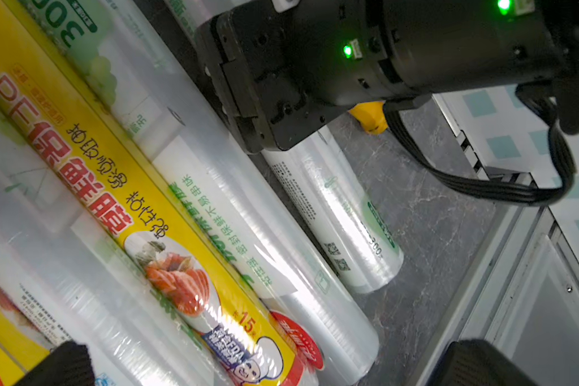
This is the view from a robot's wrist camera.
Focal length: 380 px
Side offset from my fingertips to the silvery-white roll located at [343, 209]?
right: 5.2 cm
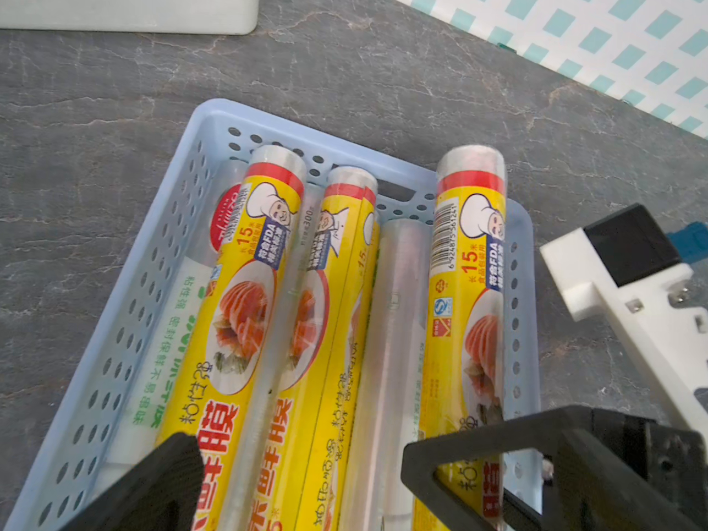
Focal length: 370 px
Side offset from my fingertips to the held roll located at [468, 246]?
right: 5.2 cm
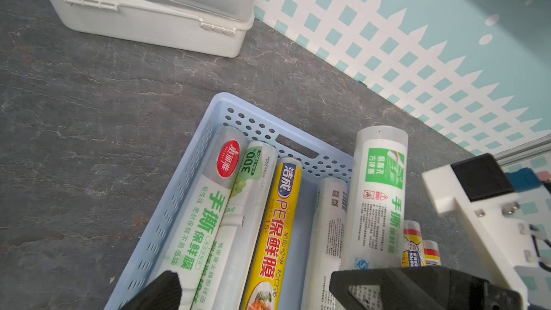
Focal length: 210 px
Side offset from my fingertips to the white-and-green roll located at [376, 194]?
right: 8.5 cm
